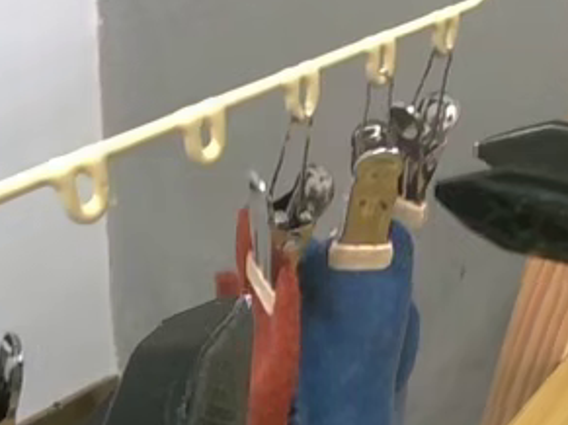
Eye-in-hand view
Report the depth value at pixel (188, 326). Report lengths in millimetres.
89
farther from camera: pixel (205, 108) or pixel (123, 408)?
pixel (205, 108)
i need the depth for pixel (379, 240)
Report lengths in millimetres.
217
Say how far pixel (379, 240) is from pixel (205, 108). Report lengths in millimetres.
79
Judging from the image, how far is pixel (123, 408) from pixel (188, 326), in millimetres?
17
